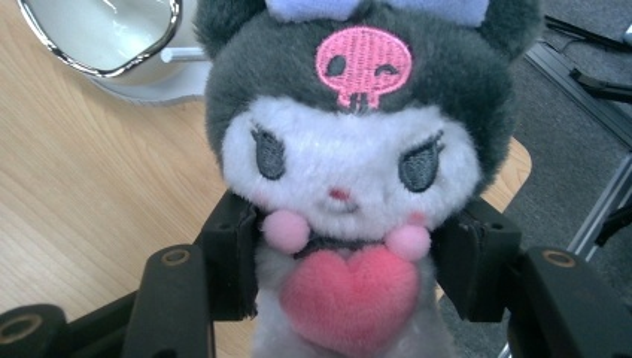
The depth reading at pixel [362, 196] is seventy-two millimetres.
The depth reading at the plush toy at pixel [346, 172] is seventy millimetres.
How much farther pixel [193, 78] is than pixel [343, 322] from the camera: two hundred forty-three millimetres.
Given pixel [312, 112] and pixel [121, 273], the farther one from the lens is pixel [121, 273].
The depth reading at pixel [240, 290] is seventy-three millimetres.
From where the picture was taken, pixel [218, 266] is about seventy-two millimetres away.
